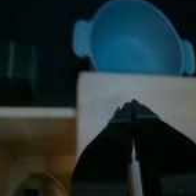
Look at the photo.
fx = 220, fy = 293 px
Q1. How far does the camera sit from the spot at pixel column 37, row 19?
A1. Close to 0.341 meters.

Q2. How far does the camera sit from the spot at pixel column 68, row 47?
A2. Close to 0.329 meters.

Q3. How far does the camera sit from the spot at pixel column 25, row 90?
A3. Close to 0.269 meters.

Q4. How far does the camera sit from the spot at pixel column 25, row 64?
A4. Close to 0.259 meters.

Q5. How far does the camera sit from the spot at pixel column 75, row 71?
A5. Close to 0.313 meters.

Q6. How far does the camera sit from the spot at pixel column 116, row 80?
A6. Close to 0.181 meters.

